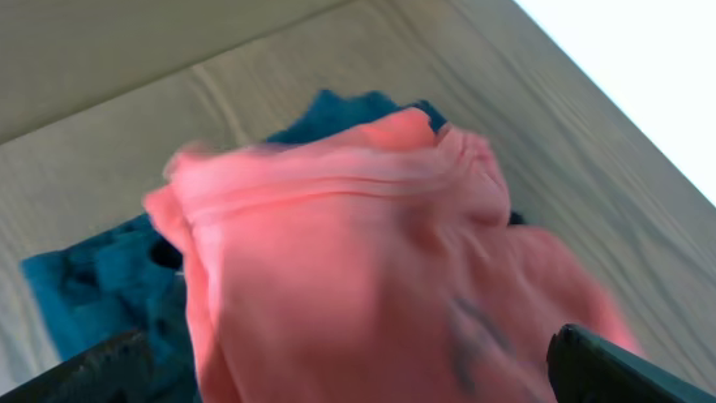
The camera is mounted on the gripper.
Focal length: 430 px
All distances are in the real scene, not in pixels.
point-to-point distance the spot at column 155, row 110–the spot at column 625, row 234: 43.1cm
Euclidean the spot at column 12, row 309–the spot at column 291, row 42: 30.8cm
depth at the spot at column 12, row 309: 27.5cm
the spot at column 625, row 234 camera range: 39.0cm
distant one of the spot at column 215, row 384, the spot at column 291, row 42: The spot at column 291, row 42
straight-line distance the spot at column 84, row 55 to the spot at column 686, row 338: 56.7cm
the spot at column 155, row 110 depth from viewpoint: 35.2cm
